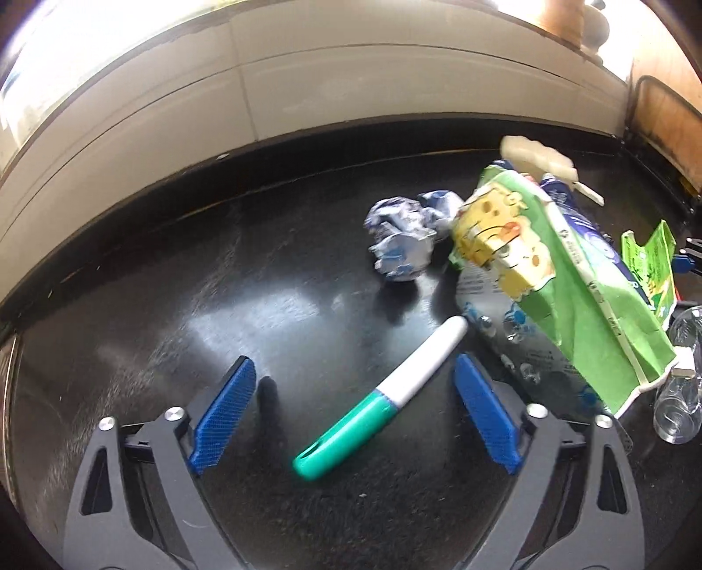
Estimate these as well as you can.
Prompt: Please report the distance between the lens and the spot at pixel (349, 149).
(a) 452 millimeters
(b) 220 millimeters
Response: (b) 220 millimeters

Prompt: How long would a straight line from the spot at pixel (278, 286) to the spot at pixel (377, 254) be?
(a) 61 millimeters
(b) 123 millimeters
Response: (a) 61 millimeters

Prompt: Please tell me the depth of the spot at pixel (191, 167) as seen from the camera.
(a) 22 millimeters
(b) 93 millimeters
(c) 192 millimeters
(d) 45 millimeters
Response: (c) 192 millimeters

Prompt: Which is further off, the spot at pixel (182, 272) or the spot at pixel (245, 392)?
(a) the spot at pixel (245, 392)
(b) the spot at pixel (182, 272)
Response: (b) the spot at pixel (182, 272)

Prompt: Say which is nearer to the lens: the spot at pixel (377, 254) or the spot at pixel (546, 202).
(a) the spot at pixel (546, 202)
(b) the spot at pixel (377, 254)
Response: (a) the spot at pixel (546, 202)

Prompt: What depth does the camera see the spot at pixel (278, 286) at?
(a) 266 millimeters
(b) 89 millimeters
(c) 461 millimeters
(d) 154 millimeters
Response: (d) 154 millimeters

